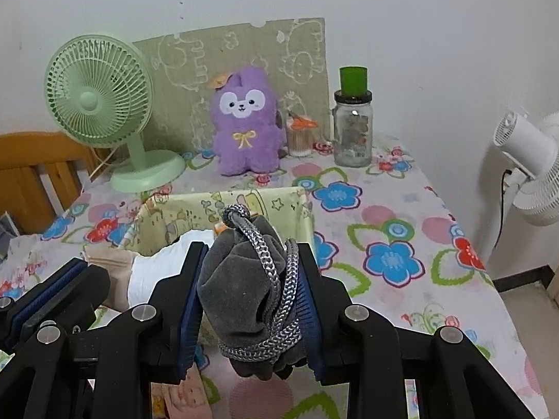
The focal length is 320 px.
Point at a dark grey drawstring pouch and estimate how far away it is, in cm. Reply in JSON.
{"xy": [246, 286], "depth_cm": 9.1}
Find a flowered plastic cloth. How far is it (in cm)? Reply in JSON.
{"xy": [387, 237], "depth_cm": 41.3}
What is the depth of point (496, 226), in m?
0.64
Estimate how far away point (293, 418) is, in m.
0.21
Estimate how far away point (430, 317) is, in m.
0.28
